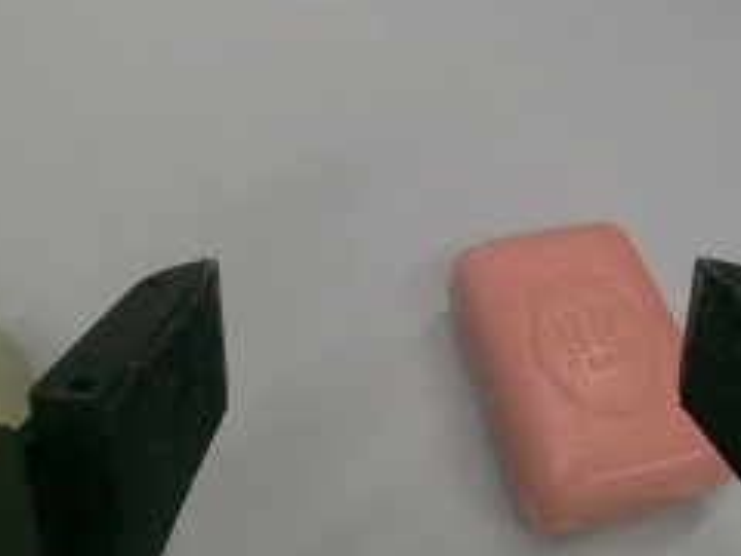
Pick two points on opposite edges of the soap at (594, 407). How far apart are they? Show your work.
Physical size ≈ 7.6 cm
Opposite edges: (533, 232), (631, 512)
Size in the image = sqrt((631 - 533)^2 + (512 - 232)^2) = 297 px
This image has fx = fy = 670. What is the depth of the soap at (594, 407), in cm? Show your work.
Distance = focal length * physical size / size in the image = 670 * 7.6 / 297 = 17.1 cm
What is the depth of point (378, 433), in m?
0.18
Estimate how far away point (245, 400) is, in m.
0.19
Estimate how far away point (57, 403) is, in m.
0.07
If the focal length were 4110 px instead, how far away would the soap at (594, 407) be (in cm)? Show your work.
Distance = focal length * physical size / size in the image = 4110 * 7.6 / 297 = 105.2 cm
